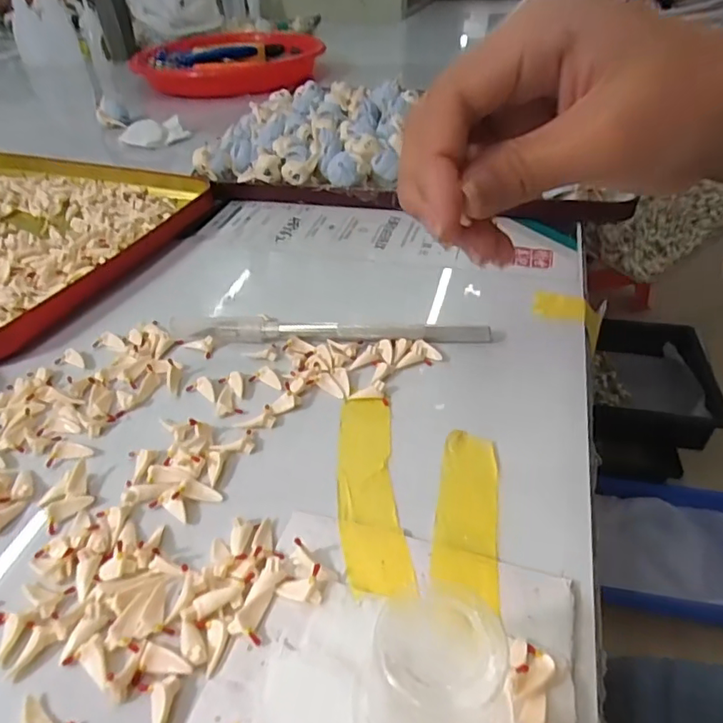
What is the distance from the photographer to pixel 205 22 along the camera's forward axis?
74.9cm

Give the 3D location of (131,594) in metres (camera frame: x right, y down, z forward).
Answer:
(-0.068, 0.069, 0.166)

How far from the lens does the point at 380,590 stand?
6.42 inches

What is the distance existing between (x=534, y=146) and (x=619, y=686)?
0.981 ft

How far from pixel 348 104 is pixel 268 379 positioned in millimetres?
333

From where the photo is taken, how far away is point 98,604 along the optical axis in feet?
0.54

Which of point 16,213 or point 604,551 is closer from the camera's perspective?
point 16,213

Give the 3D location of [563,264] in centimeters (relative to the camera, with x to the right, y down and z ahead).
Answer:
(11.1, -5.3, 30.9)

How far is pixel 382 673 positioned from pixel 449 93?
0.540 feet

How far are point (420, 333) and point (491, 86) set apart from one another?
11.2cm

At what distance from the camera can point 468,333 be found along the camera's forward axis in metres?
0.26

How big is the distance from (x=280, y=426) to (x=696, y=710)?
27.2cm

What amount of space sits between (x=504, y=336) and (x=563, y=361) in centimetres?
2.9

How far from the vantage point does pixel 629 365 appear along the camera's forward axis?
123.1cm

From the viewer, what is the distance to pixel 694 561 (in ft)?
3.04

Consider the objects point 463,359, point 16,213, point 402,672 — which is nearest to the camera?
point 402,672

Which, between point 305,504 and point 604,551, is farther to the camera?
point 604,551

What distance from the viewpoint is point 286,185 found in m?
0.38

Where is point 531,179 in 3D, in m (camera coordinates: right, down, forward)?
(0.055, -0.059, 0.183)

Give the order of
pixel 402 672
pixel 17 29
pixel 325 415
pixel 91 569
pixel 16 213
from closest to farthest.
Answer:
pixel 402 672, pixel 91 569, pixel 325 415, pixel 16 213, pixel 17 29

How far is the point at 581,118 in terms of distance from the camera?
172 mm

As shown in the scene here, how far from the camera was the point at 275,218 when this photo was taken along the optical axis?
37.0cm

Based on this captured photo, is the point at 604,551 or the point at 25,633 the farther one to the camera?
the point at 604,551
